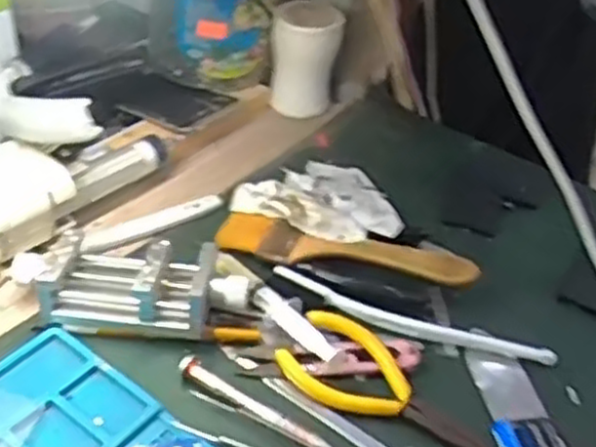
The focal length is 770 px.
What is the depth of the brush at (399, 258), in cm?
50.5
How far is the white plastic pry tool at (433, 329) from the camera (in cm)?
46.7
